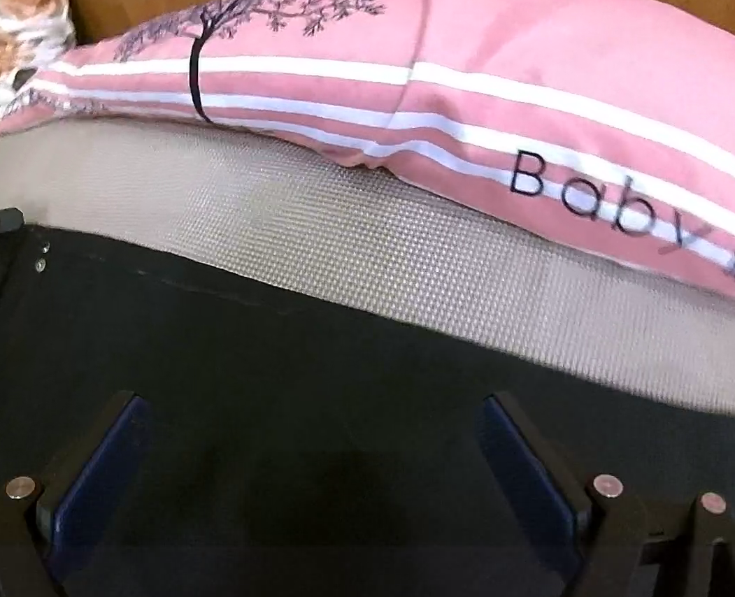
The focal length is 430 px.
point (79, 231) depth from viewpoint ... 10 inches
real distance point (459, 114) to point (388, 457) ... 6 inches
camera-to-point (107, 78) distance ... 10 inches
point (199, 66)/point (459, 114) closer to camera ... point (459, 114)
